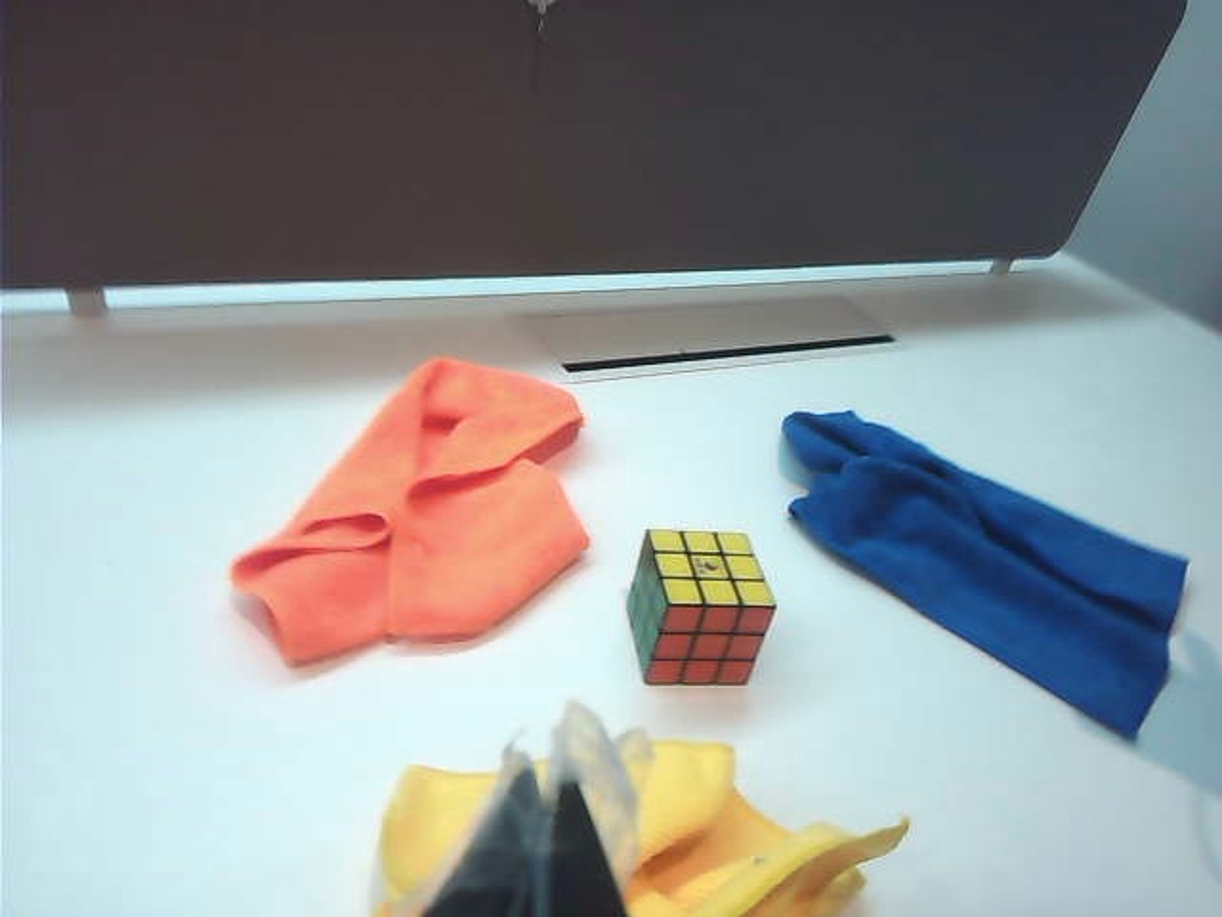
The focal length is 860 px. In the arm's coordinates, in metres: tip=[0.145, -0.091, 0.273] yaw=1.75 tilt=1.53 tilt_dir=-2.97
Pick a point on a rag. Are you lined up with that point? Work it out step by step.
Rag: pixel (726, 841)
Where the gripper would land, going straight down: below the image
Gap right in the image ≈ 0.084 m
Gap up in the image ≈ 0.174 m
Image right, in the arm's axes = (cos(yaw), sin(yaw)) = (cos(1.75), sin(1.75)) = (-0.178, 0.984)
Image up, in the arm's axes = (-sin(yaw), cos(yaw)) = (-0.984, -0.178)
Move = gap right × image right + gap up × image up = 0.084 × (-0.178, 0.984) + 0.174 × (-0.984, -0.178) = (-0.186, 0.052) m
Goal = tip + move = (0.145, -0.091) + (-0.186, 0.052) = (-0.041, -0.039) m
Distance to move = √((-0.186)² + 0.052²) = 0.193 m
Lined up (within 0.02 m)? 0.193 ≥ 0.02, so no
